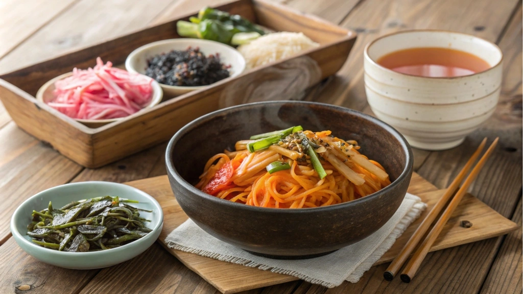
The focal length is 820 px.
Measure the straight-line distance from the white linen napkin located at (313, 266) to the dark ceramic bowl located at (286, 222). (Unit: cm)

6.3 centimetres

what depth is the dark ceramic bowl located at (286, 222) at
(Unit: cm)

53.6 centimetres

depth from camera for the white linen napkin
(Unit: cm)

58.4 centimetres

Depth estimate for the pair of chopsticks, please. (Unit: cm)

63.0 centimetres

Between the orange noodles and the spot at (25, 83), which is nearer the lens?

The orange noodles

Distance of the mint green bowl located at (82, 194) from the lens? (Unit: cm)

65.5 centimetres

